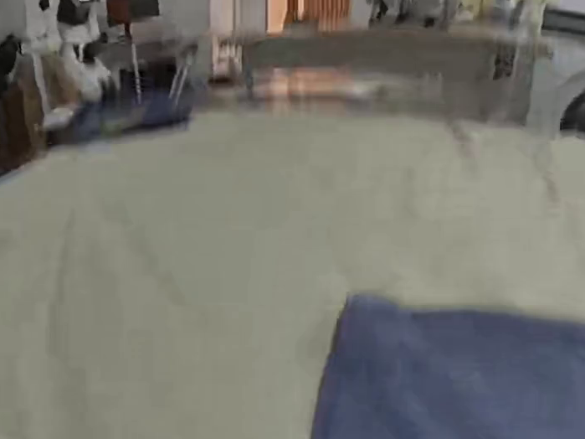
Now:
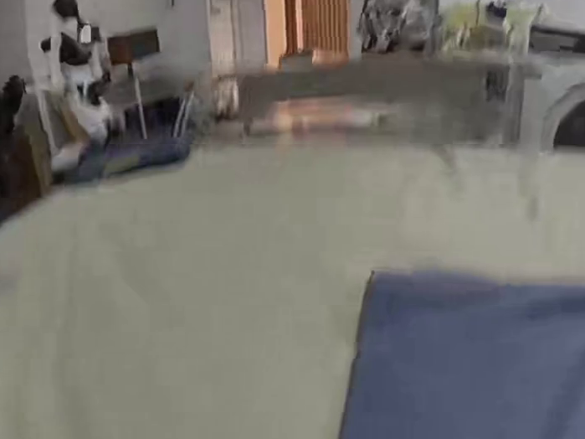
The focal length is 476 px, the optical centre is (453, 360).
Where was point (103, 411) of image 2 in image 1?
[98, 390]
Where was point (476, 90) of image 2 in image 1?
[484, 68]
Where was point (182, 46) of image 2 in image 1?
[181, 8]
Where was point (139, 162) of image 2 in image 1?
[134, 124]
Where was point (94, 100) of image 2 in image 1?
[90, 60]
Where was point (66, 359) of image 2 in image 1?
[58, 331]
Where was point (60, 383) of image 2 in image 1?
[52, 357]
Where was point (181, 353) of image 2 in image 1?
[182, 328]
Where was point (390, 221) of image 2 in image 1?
[400, 197]
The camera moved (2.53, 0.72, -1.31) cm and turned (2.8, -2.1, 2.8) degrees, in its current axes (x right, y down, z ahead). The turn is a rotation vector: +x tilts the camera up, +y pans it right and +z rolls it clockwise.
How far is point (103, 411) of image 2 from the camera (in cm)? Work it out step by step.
Match in image 1: (98, 390)
Lens distortion: too large to triangulate
Depth by eye ≈ 28.2 cm
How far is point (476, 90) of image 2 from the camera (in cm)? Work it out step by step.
Match in image 1: (484, 68)
Lens distortion: too large to triangulate
Depth by eye ≈ 130.1 cm
